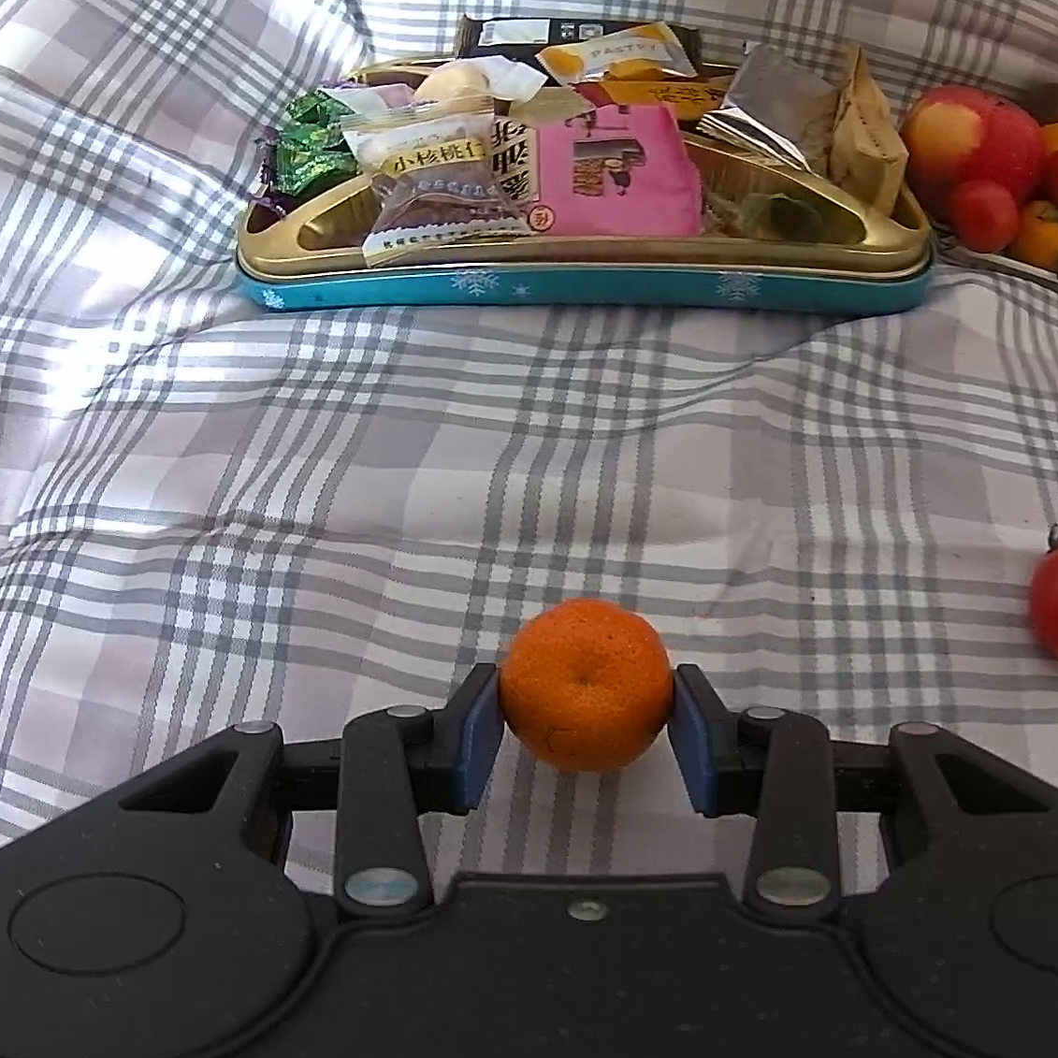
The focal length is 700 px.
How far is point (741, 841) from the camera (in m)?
0.161
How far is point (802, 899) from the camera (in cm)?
5.8
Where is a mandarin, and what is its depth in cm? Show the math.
Location: (586, 683)
Edge pixels: (586, 599), (586, 773)
Size in the image = 773 - 599 = 174 px
Physical size ≈ 3.7 cm
Depth = focal length * physical size / size in the image = 700 * 3.7 / 174 = 14.9 cm
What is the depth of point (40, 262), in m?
0.208
